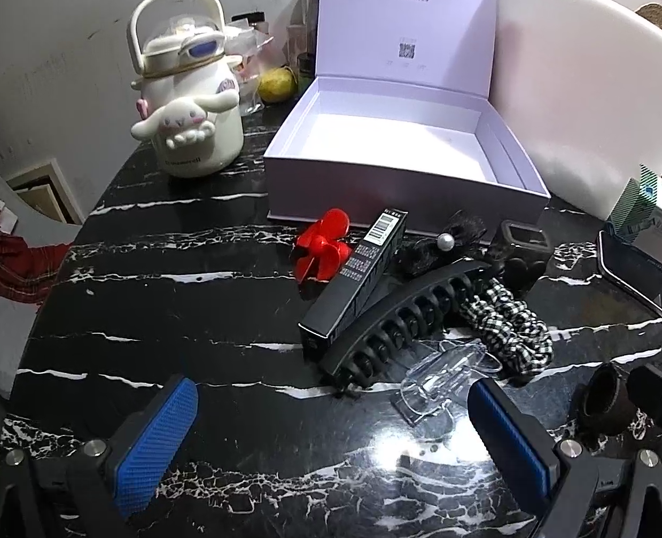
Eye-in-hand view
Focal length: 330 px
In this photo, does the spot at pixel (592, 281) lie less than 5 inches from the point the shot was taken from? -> no
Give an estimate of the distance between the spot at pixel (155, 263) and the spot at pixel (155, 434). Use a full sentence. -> Measured in 3D, the distance from the spot at pixel (155, 263) to the spot at pixel (155, 434) is 7.6 inches.
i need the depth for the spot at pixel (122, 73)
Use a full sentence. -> Relative to the camera, the spot at pixel (122, 73) sits at a depth of 19.4 inches.
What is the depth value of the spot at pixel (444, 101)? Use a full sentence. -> In this image, the depth of the spot at pixel (444, 101) is roughly 14.4 inches.
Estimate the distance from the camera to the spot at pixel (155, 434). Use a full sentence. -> The distance from the camera to the spot at pixel (155, 434) is 2.9 inches.
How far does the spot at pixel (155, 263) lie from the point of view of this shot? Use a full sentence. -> The camera is separated from the spot at pixel (155, 263) by 9.3 inches.
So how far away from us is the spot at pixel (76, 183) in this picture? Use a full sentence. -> The spot at pixel (76, 183) has a depth from the camera of 26.5 inches.
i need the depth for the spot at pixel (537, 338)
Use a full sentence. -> The distance between the camera and the spot at pixel (537, 338) comes out to 6.6 inches.
